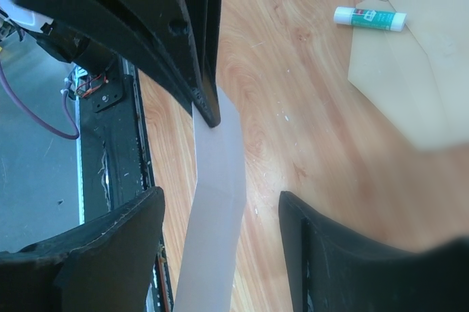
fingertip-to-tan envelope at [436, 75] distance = 30.8 cm
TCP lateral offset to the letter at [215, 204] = 0.4 cm to the left
